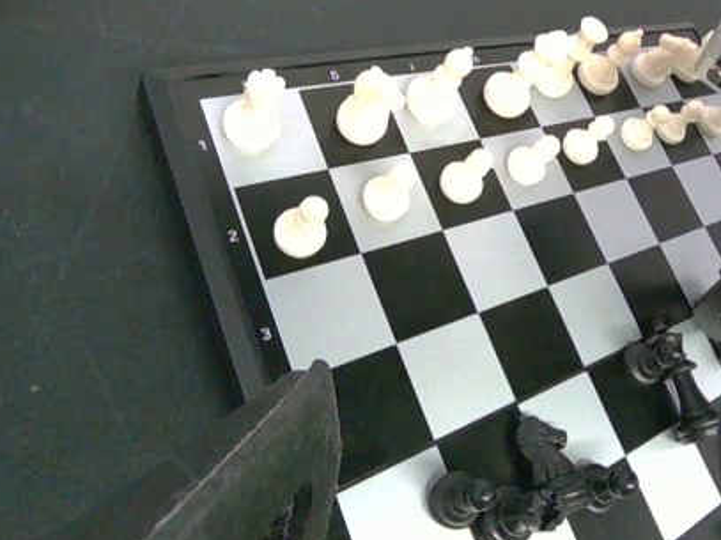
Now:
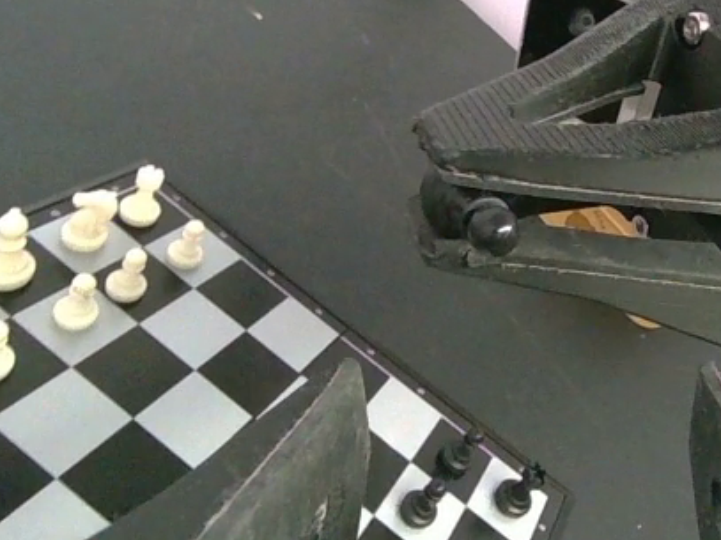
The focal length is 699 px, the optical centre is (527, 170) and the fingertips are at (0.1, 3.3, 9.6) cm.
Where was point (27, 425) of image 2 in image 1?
[596, 211]
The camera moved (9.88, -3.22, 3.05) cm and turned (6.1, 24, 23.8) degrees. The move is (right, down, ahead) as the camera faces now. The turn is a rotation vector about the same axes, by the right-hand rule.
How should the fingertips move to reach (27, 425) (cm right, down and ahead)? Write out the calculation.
Same point in image 1: (596, 211)
Lens distortion: small
Without the rotation = (596, 211) rotated by (-6.1, -24, -23.8) degrees = (331, 318)
Shift in x = 331 - 27 = 304 px
Pixels from centre = 331 - 527 = -196 px
Depth = (focal length × move right - pixels from centre × move ahead) / shift = (699 × 9.88 - (-196) × 3.05) / 304 = (6906.12 - (-597.8)) / 304 = 7503.92 / 304 = 24.7 cm
Right of the camera ≈ -18.0 cm
Down from the camera ≈ 9.2 cm
Offset = (right, down, depth) - fingertips = (-18.0, 9.2, 24.7) - (0.1, 3.3, 9.6) = (-18.1, 5.9, 15.1) cm
Would the fingertips close on that exact spot? no
